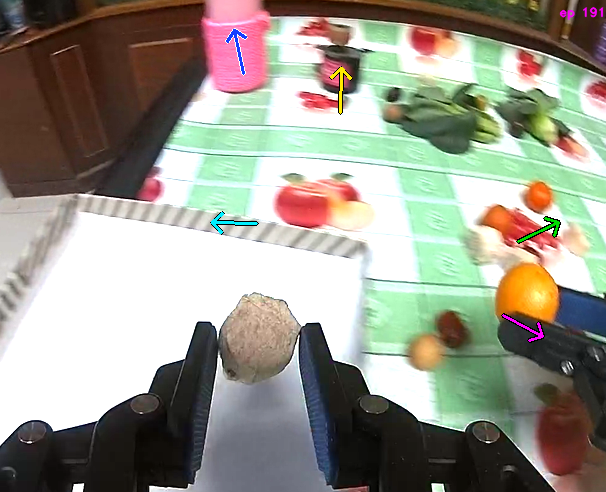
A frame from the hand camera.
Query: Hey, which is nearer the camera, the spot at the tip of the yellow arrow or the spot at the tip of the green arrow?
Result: In this photo, of the spot at the tip of the yellow arrow and the spot at the tip of the green arrow, the one closer to the camera is the spot at the tip of the green arrow.
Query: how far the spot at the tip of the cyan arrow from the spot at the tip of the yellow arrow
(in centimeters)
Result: The distance of the spot at the tip of the cyan arrow from the spot at the tip of the yellow arrow is about 30.8 cm.
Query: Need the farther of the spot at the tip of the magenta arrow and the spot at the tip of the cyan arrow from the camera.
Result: Between the spot at the tip of the magenta arrow and the spot at the tip of the cyan arrow, the greater distance from the camera belongs to the spot at the tip of the cyan arrow.
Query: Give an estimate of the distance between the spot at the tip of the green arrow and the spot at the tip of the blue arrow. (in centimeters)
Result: The spot at the tip of the green arrow and the spot at the tip of the blue arrow sit about 42.4 cm from each other.
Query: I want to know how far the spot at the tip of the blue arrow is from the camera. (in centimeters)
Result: The spot at the tip of the blue arrow sits 39.1 cm from the camera.
